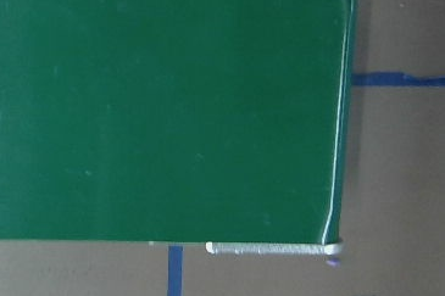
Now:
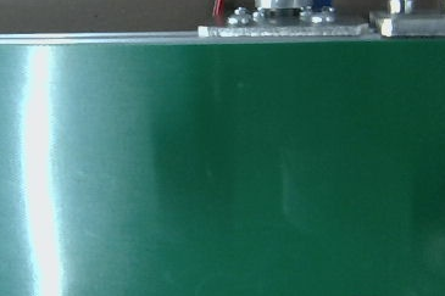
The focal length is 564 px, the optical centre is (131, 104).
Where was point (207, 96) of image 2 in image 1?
[128, 9]
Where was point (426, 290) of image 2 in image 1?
[242, 119]
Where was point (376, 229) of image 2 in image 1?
[217, 85]
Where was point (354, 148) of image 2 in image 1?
[206, 38]
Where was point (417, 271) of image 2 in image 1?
[238, 108]
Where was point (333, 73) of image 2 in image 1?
out of view
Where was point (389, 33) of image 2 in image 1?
out of view
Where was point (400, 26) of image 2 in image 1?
out of view
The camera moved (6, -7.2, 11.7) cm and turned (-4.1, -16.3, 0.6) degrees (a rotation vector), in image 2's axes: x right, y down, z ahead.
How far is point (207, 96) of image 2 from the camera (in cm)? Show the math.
Match in image 1: (128, 9)
Lens distortion: small
Corrected for the turn = (128, 9) rotated by (4.1, 16.3, -0.6) degrees = (293, -39)
Disparity in y = -39 - 96 = -135 px
Pixels from centre = -39 - 104 = -143 px
Depth = (focal length * move down - pixels from centre * move ahead) / disparity = (564 * (-7.2) - (-143) * 11.7) / (-135) = (-4060.8 - (-1673.1)) / (-135) = -2387.7 / (-135) = 17.7 cm
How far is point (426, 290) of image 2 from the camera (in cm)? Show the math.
Match in image 1: (242, 119)
Lens distortion: small
Corrected for the turn = (242, 119) rotated by (4.1, 16.3, -0.6) degrees = (424, 76)
Disparity in y = 76 - 290 = -214 px
Pixels from centre = 76 - 104 = -28 px
Depth = (focal length * move down - pixels from centre * move ahead) / disparity = (564 * (-7.2) - (-28) * 11.7) / (-214) = (-4060.8 - (-327.6)) / (-214) = -3733.2 / (-214) = 17.4 cm
